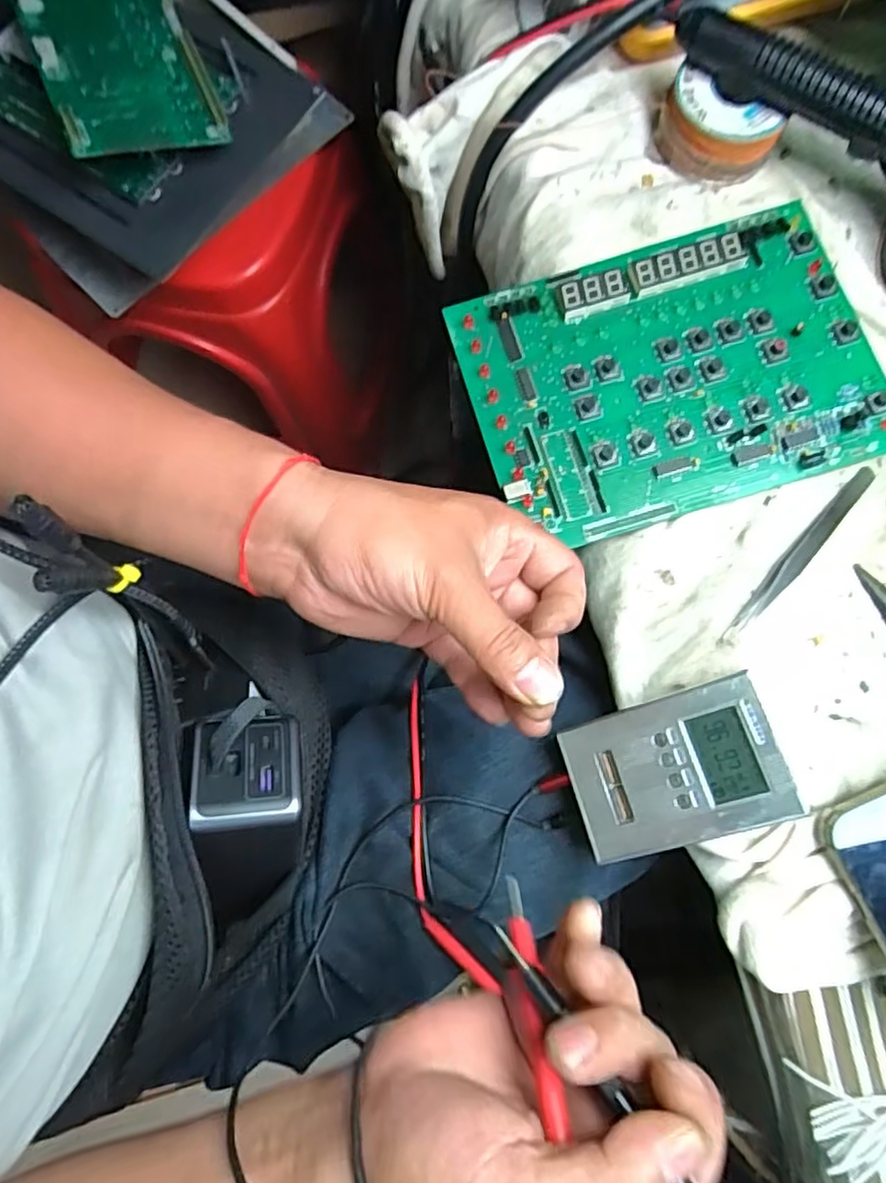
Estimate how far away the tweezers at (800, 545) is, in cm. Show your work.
Edge pixels: (873, 471), (725, 639)
Physical size parallel to the image plane ≈ 11.7 cm
Size in the image = √((873 − 725)² + (639 − 471)²) = 224 px
Focal length ≈ 660 px
Distance = focal length × physical size ÷ size in the image = 660 × 11.7 ÷ 224 = 34.5 cm
